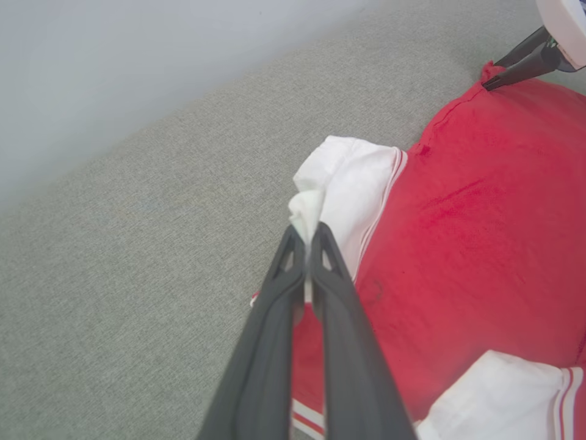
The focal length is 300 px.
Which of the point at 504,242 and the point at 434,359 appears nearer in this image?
the point at 434,359

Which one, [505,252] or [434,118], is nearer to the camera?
[505,252]

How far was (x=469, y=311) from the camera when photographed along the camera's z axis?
0.701ft

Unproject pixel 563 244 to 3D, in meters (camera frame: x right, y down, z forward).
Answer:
(0.234, 0.021, 0.235)

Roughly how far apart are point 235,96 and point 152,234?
192mm

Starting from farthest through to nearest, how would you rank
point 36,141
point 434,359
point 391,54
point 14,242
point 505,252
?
point 36,141 > point 391,54 > point 14,242 > point 505,252 > point 434,359

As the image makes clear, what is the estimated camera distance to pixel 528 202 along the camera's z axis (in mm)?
251

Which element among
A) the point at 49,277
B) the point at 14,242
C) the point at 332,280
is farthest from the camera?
the point at 14,242

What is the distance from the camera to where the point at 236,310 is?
0.227 metres

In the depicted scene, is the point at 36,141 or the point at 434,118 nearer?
the point at 434,118

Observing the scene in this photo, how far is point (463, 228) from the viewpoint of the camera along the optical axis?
24.2 cm

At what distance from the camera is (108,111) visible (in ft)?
1.514

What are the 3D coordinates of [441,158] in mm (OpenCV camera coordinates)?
(144, -59, 276)

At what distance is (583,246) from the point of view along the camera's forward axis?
0.232m

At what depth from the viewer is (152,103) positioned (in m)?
0.490

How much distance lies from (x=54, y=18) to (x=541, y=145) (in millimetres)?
561

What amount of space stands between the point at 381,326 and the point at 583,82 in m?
0.412

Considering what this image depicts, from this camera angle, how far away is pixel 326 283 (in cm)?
7.9

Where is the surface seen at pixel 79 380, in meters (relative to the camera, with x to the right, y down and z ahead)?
(-0.147, 0.111, 0.215)

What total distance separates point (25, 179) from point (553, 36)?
67.8cm

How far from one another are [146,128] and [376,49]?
301mm

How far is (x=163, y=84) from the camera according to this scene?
18.85 inches

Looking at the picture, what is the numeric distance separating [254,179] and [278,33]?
0.390 m
